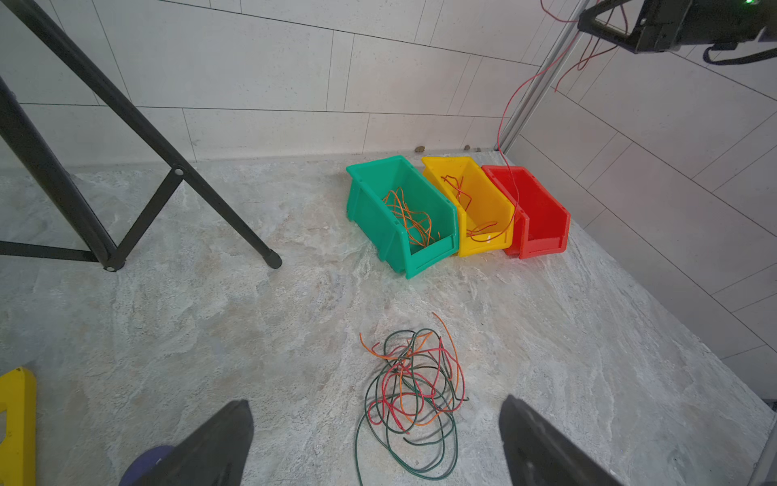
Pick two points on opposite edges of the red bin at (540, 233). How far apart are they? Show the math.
Actual size ≈ 18.4 cm
Edges: (519, 167), (543, 254)
Size in pixels = √((543 − 519)² + (254 − 167)²) = 90 px
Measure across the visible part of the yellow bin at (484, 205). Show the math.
Actual size ≈ 18.4 cm
Edges: (454, 157), (494, 250)
Size in pixels = √((494 − 454)² + (250 − 157)²) = 101 px
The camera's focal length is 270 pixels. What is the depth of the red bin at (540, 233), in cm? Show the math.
Depth = focal length × actual size ÷ size in pixels = 270 × 18.4 ÷ 90 = 55.2 cm
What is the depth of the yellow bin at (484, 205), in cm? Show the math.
Depth = focal length × actual size ÷ size in pixels = 270 × 18.4 ÷ 101 = 49.2 cm
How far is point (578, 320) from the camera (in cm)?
45.4
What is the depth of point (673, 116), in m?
0.51
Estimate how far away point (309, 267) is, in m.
0.38
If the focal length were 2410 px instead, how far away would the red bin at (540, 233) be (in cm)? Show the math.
Depth = focal length × actual size ÷ size in pixels = 2410 × 18.4 ÷ 90 = 492.7 cm
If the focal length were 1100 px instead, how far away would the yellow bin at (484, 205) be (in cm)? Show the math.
Depth = focal length × actual size ÷ size in pixels = 1100 × 18.4 ÷ 101 = 200.4 cm
